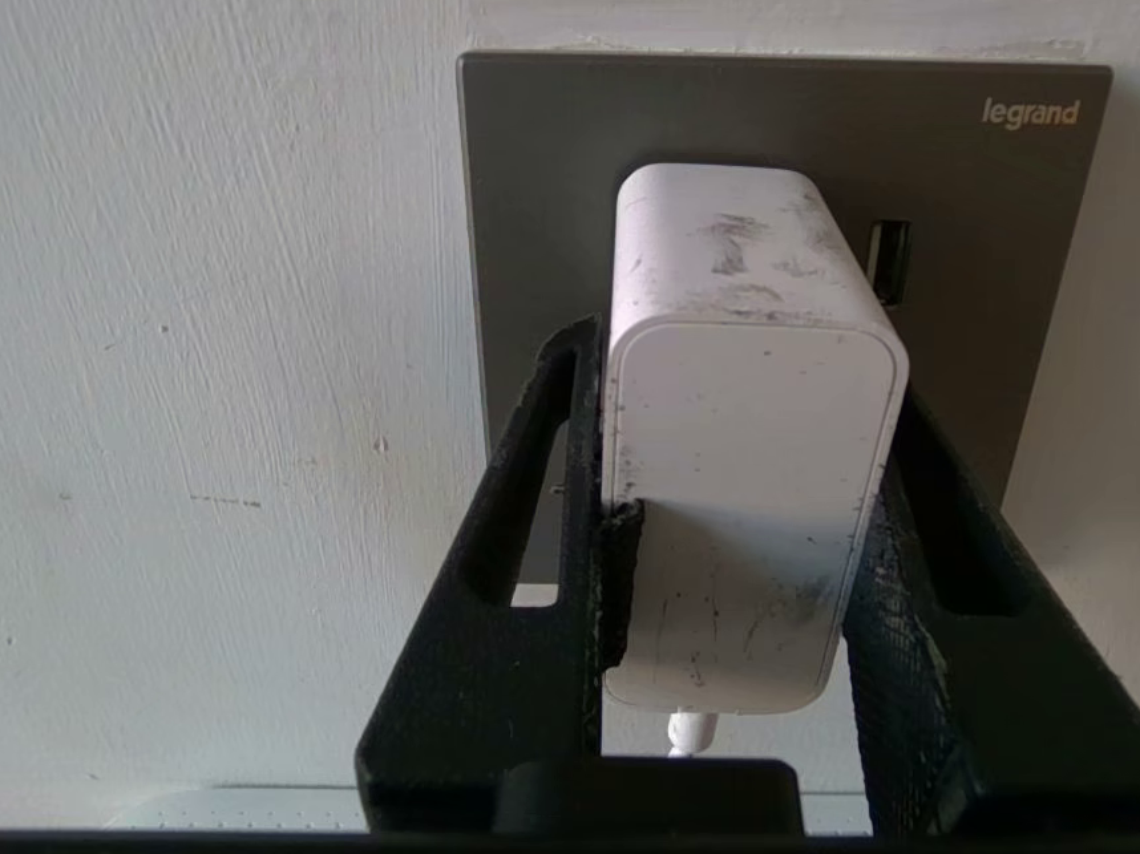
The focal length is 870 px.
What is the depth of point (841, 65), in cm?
12.1
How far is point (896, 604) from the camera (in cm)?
8.3
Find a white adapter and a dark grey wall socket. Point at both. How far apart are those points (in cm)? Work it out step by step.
White adapter: pixel (758, 357), depth ≈ 8.8 cm
Dark grey wall socket: pixel (940, 148), depth ≈ 12.6 cm
Difference in the image plane ≈ 4.6 cm
Depth difference = 12.6 − 8.8 = 3.8 cm
Total distance = √(difference in the image plane² + depth difference²) = √(4.6² + 3.8²) = 6.0 cm
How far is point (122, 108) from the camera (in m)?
0.136
